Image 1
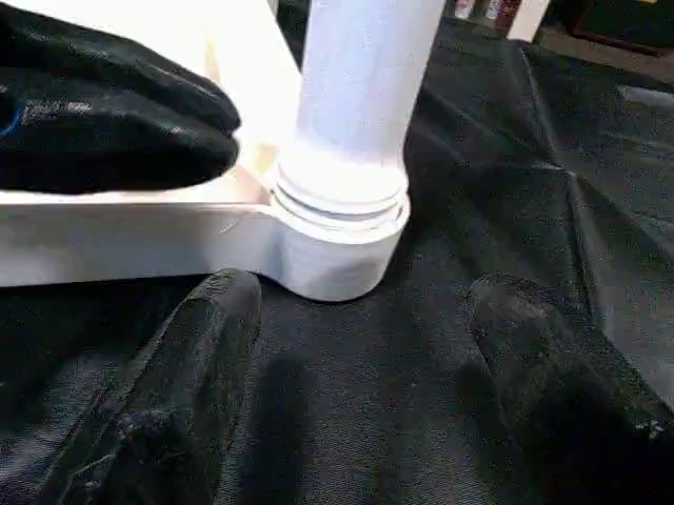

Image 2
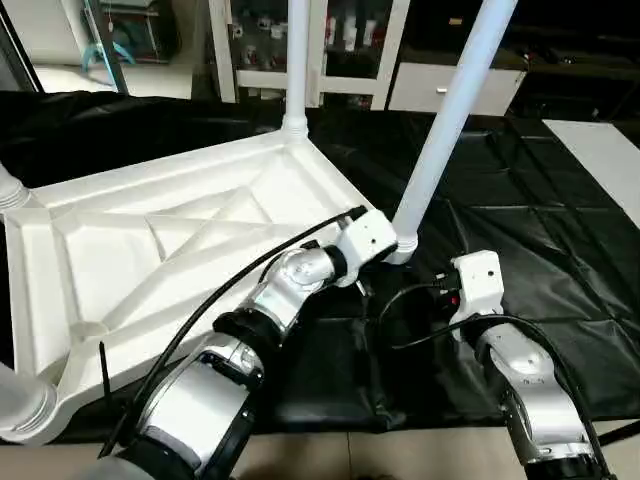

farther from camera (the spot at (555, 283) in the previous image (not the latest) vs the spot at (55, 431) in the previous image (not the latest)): the spot at (555, 283) in the previous image (not the latest)
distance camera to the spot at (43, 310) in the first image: 151mm
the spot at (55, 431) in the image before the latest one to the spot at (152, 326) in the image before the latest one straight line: 43mm
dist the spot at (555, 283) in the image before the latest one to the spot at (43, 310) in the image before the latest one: 224mm
